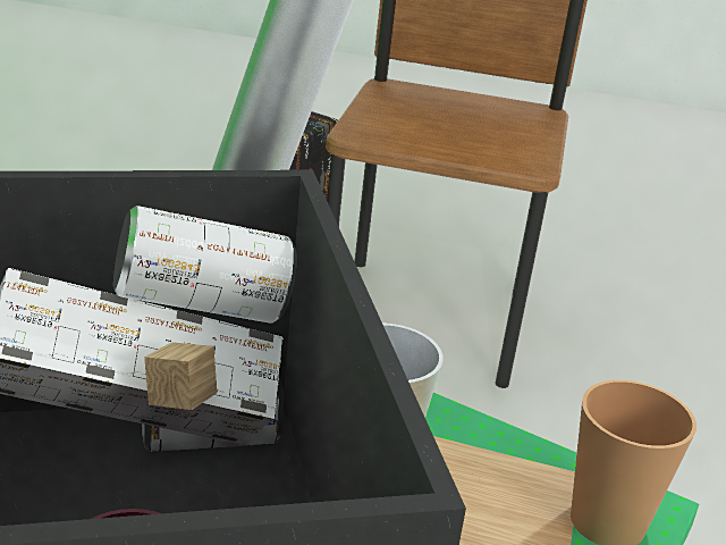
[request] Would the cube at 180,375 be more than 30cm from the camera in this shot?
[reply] Yes
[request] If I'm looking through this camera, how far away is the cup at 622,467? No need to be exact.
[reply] Maybe 76cm.
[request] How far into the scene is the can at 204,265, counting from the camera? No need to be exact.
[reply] Maybe 72cm.
